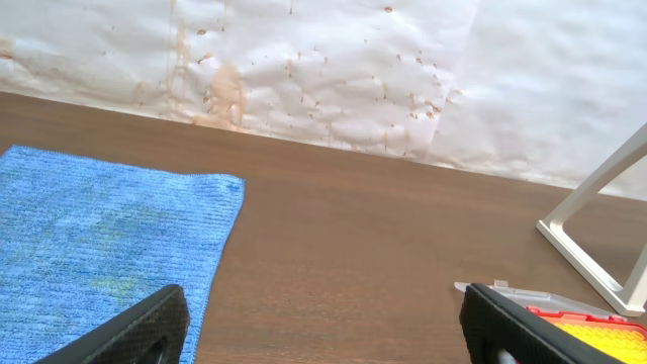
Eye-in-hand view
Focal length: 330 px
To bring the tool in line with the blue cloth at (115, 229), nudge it left.
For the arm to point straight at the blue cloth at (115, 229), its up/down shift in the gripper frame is 0.115 m down.
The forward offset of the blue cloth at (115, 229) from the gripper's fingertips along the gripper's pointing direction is 0.191 m.
